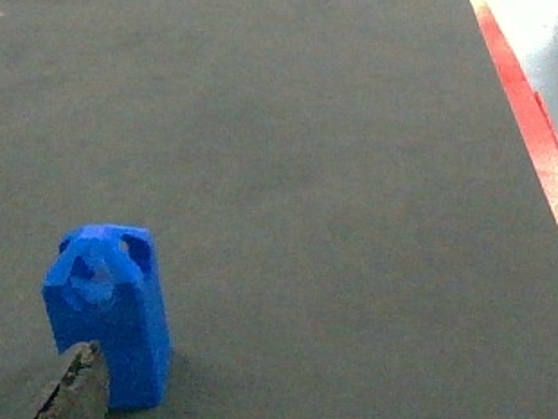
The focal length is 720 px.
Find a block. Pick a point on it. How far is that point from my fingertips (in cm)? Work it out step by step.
Where the fingertips would meet: at (394, 368), depth ≈ 10.1 cm
Block: at (112, 313), depth ≈ 33.1 cm
Forward = object depth − fingertip depth = 33.1 − 10.1 = 23.0 cm
Right of the fingertips ≈ -10.9 cm
Down from the fingertips ≈ 2.7 cm
Straight-line distance = √(forward² + right² + down²) = √(23.0² + (-10.9)² + 2.7²) = 25.6 cm
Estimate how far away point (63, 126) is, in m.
0.671
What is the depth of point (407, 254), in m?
0.493
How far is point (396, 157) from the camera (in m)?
0.627
